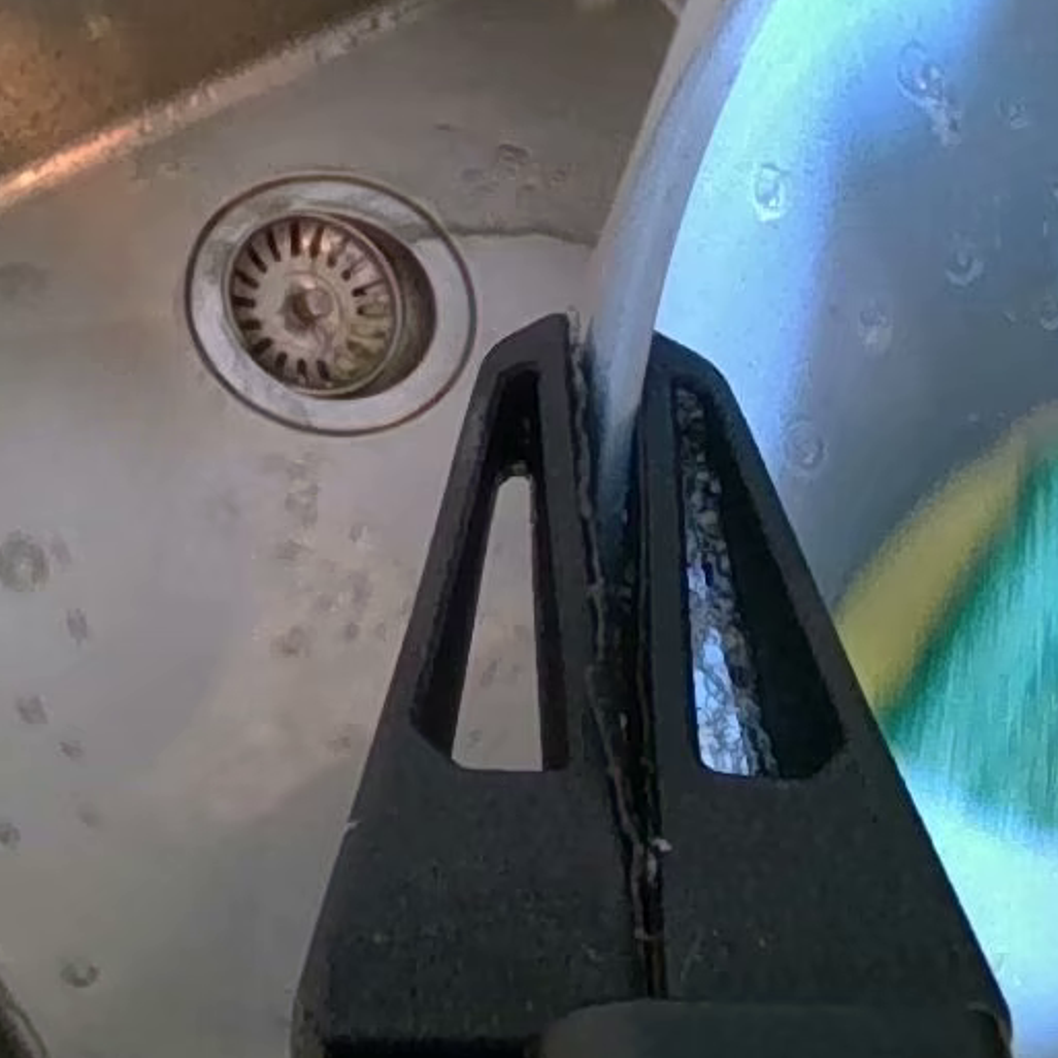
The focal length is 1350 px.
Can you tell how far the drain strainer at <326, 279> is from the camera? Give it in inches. 21.4
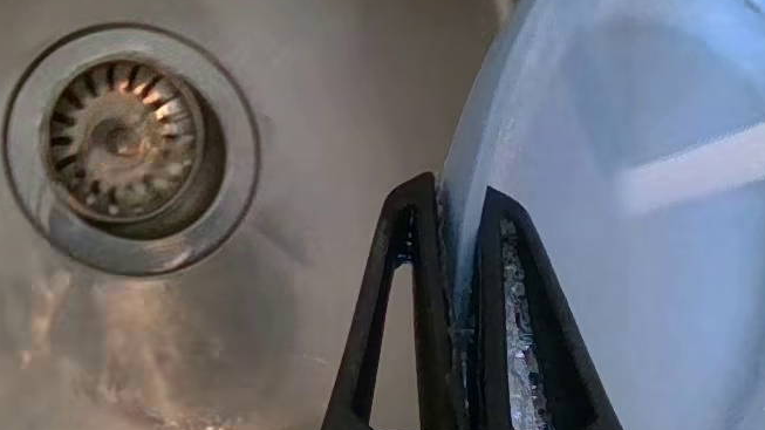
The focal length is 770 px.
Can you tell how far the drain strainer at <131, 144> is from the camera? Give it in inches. 13.8
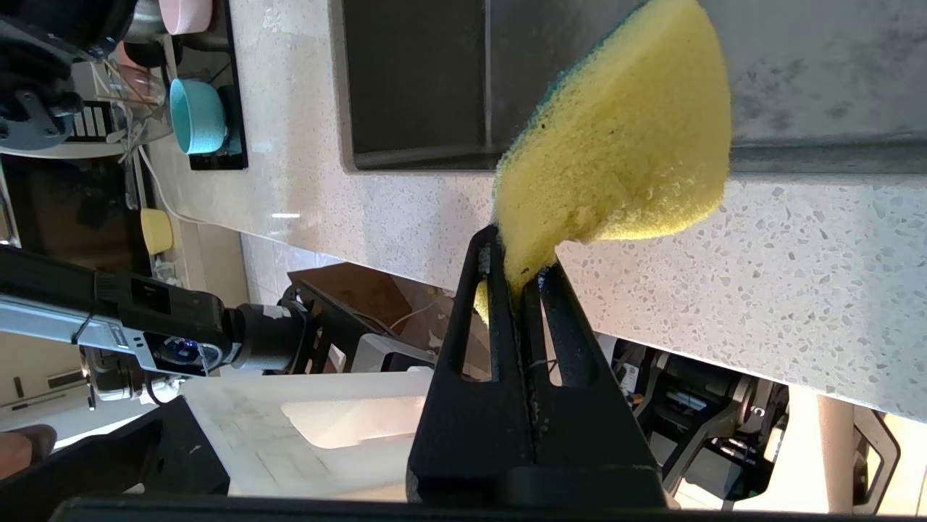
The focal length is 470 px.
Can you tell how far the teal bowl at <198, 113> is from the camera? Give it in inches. 27.9
